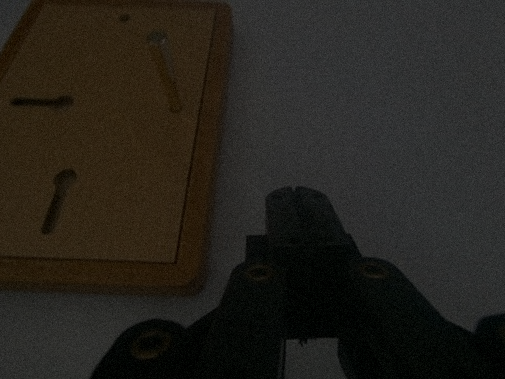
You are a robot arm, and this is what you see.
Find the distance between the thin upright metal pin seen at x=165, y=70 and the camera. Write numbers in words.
Fifteen centimetres
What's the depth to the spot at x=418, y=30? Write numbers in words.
Twenty-three centimetres
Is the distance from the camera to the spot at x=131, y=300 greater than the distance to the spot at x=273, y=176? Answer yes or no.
No
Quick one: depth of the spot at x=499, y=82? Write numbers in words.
Twenty centimetres
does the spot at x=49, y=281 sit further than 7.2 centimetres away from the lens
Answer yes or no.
Yes
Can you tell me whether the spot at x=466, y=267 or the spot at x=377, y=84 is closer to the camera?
The spot at x=466, y=267
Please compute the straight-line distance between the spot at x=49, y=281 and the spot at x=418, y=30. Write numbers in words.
Twenty-five centimetres
